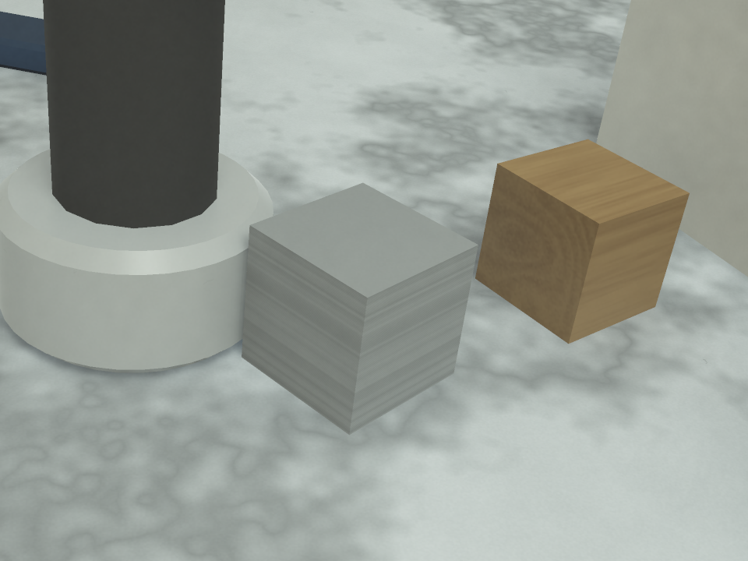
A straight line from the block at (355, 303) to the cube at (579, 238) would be 3.0 inches long.
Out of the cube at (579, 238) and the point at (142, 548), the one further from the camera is the cube at (579, 238).
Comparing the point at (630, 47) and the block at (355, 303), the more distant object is the point at (630, 47).
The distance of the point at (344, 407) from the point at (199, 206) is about 2.4 inches.
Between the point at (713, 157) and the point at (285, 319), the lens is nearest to the point at (285, 319).
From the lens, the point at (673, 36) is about 13.9 inches away.
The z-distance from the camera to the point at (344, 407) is 10.0 inches.
